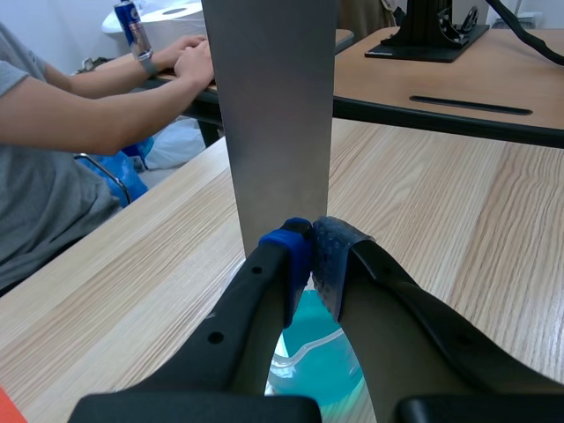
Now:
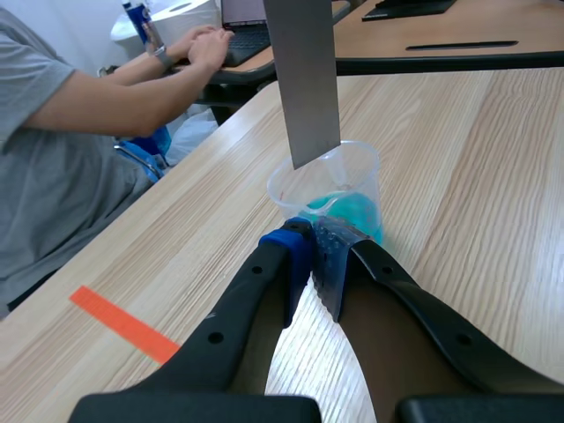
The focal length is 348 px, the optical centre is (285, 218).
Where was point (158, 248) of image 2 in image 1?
[88, 318]
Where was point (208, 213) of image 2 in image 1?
[158, 277]
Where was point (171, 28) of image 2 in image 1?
[161, 32]
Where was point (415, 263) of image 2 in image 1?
hidden
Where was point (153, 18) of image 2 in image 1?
[143, 20]
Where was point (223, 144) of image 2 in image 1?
[193, 183]
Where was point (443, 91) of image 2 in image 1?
[449, 158]
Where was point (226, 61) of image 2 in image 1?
[213, 80]
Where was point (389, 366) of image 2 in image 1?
on the gripper
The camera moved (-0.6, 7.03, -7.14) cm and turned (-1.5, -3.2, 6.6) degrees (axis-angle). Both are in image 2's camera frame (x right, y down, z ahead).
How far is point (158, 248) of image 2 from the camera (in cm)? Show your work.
In image 1: (88, 318)
Lens distortion: small
Corrected for the turn = (88, 318) rotated by (1.5, 3.2, -6.6) degrees = (126, 326)
Shift in y = 326 − 248 = 78 px
Pixels from centre = 326 − 218 = 108 px
Depth = (focal length × move down − pixels from centre × move ahead) / shift = (348 × 7.03 − 108 × (-7.14)) / 78 = (2446.44 − (-771.12)) / 78 = 3217.56 / 78 = 41.3 cm
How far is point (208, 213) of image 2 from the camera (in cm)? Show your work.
In image 1: (158, 277)
Lens distortion: small
Corrected for the turn = (158, 277) rotated by (1.5, 3.2, -6.6) degrees = (187, 279)
Shift in y = 279 − 213 = 66 px
Pixels from centre = 279 − 218 = 61 px
Depth = (focal length × move down − pixels from centre × move ahead) / shift = (348 × 7.03 − 61 × (-7.14)) / 66 = (2446.44 − (-435.54)) / 66 = 2881.98 / 66 = 43.7 cm
